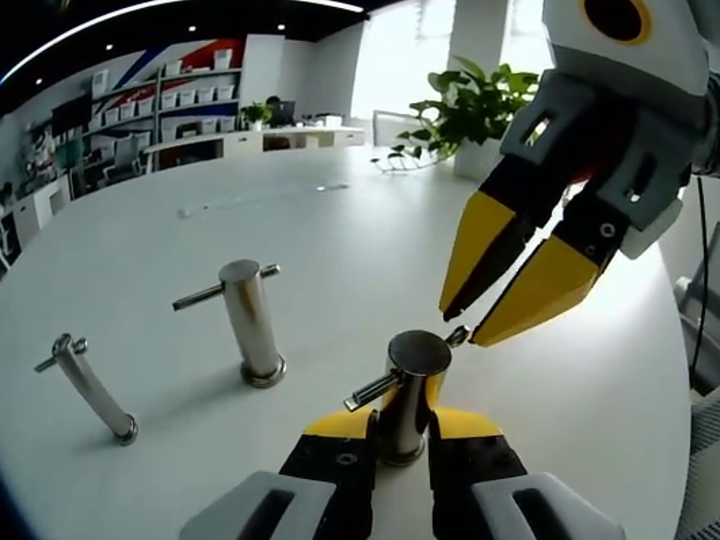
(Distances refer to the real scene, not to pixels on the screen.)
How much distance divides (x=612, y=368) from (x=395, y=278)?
198 millimetres

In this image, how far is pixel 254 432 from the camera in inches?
4.54

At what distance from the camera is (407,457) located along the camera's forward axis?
0.343 ft

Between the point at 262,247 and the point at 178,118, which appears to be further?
the point at 178,118

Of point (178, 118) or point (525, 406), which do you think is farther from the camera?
point (178, 118)

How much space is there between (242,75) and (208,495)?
535.4 centimetres

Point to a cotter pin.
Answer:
(365,391)

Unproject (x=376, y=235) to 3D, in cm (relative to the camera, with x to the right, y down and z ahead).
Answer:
(1.8, -3.9, 32.2)

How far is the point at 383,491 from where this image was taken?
9.4 cm

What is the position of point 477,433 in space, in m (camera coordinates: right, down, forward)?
(0.036, 0.052, 0.075)

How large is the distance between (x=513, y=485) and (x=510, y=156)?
11.4 cm

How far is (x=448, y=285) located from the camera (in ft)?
0.33

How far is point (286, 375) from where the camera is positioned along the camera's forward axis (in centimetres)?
14.9

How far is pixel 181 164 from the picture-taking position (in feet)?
12.11

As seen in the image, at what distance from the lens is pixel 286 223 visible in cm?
34.1

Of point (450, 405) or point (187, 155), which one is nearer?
point (450, 405)

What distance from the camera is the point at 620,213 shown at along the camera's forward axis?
6.5 cm

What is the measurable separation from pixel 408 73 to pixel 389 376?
12.413 ft
